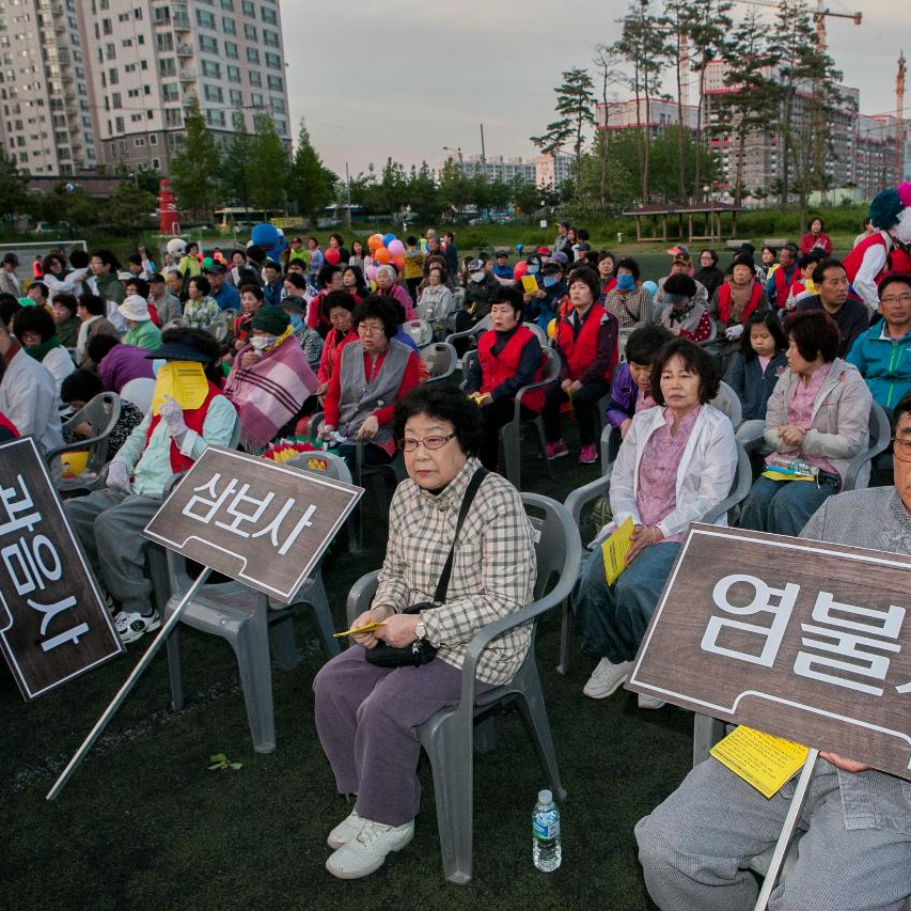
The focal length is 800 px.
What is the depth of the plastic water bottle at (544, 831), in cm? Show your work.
Opposite edges: (545, 789), (547, 873)
Real size ≈ 26.7 cm
Size in pixels = sqrt((547 - 545)^2 + (873 - 789)^2) = 84 px
Depth = focal length * real size / size in pixels = 800 * 26.7 / 84 = 254.3 cm
